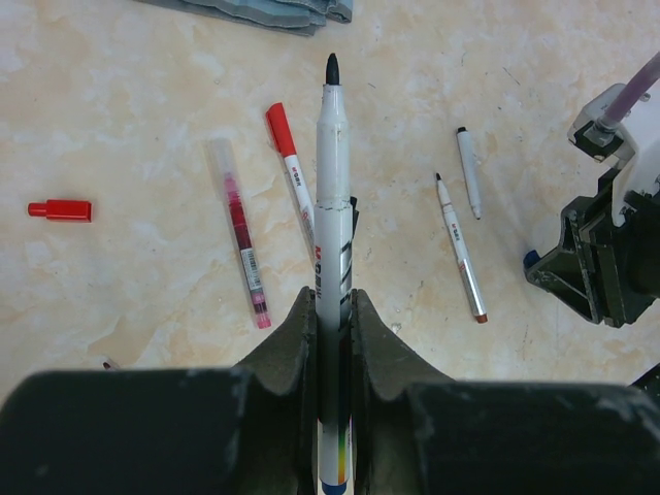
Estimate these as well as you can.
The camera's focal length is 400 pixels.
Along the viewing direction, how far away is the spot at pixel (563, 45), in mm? 420 millimetres
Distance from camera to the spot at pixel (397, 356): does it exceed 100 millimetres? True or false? false
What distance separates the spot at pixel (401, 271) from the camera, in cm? 33.6 centimetres
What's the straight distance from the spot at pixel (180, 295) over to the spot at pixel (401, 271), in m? 0.173 metres
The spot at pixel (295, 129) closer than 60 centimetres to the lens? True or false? true
